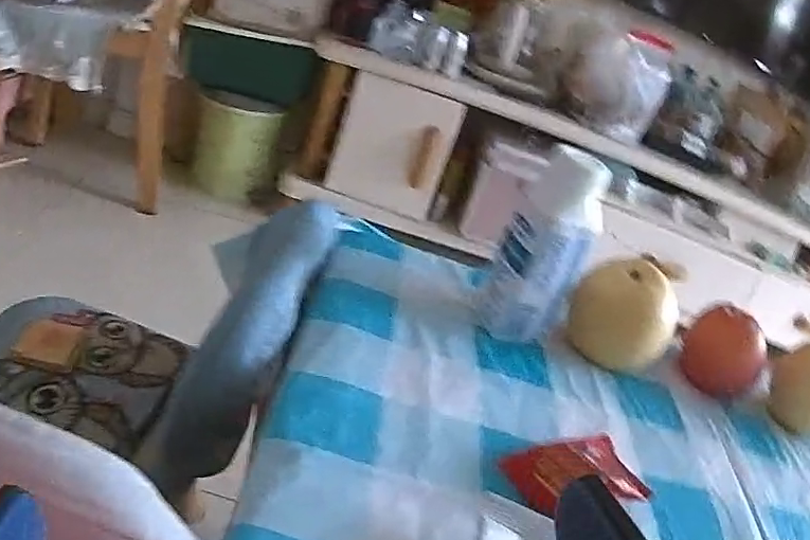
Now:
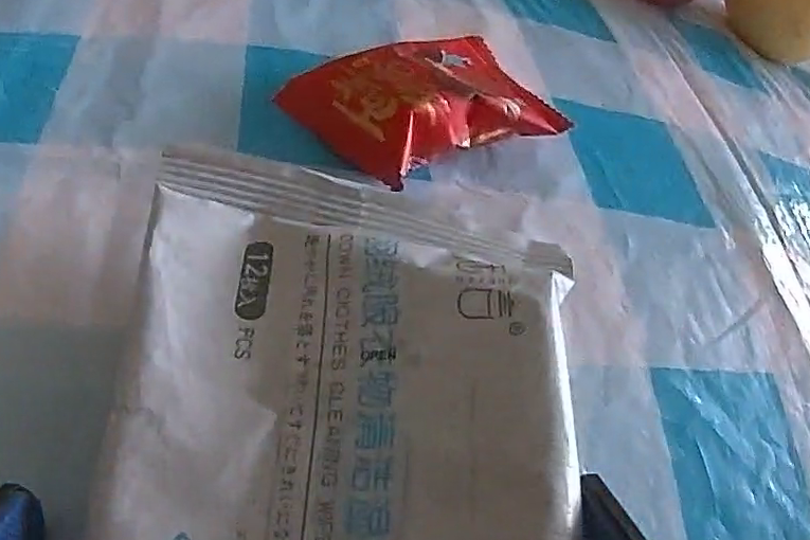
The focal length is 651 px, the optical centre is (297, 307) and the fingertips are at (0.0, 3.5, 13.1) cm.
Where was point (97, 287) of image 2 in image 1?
out of view
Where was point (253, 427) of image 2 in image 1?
out of view
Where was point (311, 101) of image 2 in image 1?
[522, 471]
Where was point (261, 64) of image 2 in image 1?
[489, 439]
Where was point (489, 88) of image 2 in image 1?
[612, 472]
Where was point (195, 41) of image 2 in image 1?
[452, 417]
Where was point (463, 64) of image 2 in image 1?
[599, 455]
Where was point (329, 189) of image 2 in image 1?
[543, 524]
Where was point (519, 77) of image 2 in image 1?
[627, 463]
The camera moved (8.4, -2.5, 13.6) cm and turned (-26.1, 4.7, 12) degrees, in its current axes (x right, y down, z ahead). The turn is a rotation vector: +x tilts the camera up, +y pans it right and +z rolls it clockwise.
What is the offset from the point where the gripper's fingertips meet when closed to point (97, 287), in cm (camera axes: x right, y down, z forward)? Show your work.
Same point in image 1: out of view, so can't triangulate
Depth by eye: about 14.4 cm
Right of the camera: about -4.6 cm
Down from the camera: about -0.5 cm
Offset = (right, down, depth) - fingertips = (-4.6, -0.5, 14.4) - (0.0, 3.5, 13.1) = (-4.6, -4.0, 1.3) cm
Would closing now pinch that exact spot? no
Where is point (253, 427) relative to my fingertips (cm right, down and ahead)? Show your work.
Same point in image 1: out of view, so can't triangulate
Depth by eye: about 11.3 cm
Right of the camera = (x - centre x) * depth / focal length = (253 - 297) * 11.3 / 651 = -0.8 cm
Down from the camera = (y - centre y) * depth / focal length = (427 - 307) * 11.3 / 651 = 2.1 cm
Offset = (right, down, depth) - fingertips = (-0.8, 2.1, 11.3) - (0.0, 3.5, 13.1) = (-0.8, -1.4, -1.8) cm
Would closing now pinch that exact spot? maybe
